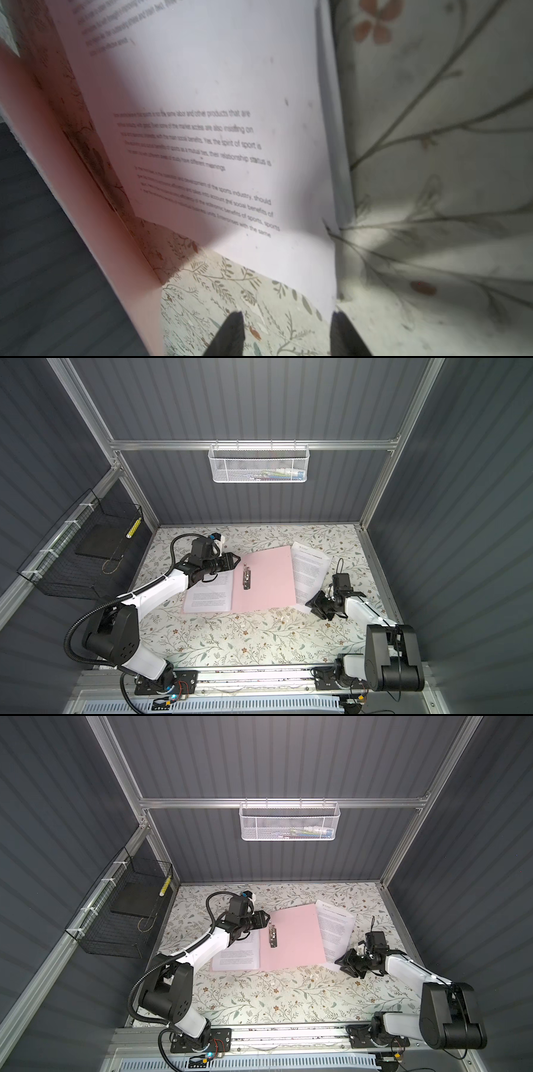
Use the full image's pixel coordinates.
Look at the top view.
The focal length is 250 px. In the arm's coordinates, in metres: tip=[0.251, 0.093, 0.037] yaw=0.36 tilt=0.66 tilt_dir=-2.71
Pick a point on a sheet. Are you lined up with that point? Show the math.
Sheet: pixel (215, 84)
Where the gripper would land if lowered vertically: (323, 275)
Error right in the picture ≈ -0.055 m
Error up in the picture ≈ 0.074 m
Picture right, in the arm's axes = (cos(yaw), sin(yaw)) = (cos(0.36), sin(0.36)) = (0.936, 0.352)
Picture up, in the arm's axes = (-sin(yaw), cos(yaw)) = (-0.352, 0.936)
Move = error right × picture right + error up × picture up = -0.055 × (0.936, 0.352) + 0.074 × (-0.352, 0.936) = (-0.078, 0.050) m
Target = tip + move = (0.251, 0.093) + (-0.078, 0.050) = (0.173, 0.143) m
Length of the move = √((-0.078)² + 0.050²) = 0.093 m
Lined up (within 0.02 m)? 0.093 ≥ 0.02, so no
